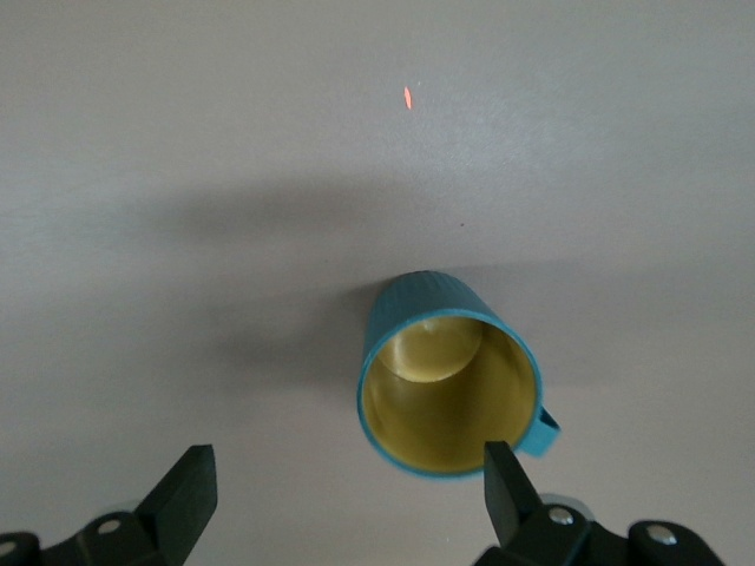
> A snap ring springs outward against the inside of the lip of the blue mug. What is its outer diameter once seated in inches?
3.2 inches
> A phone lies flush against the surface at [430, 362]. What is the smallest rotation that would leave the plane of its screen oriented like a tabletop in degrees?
0°
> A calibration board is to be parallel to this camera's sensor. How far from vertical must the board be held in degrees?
77°
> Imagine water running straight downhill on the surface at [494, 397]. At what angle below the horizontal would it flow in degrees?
86°
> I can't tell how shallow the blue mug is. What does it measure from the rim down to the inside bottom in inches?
3.7 inches
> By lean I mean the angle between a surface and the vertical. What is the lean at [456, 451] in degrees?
0°
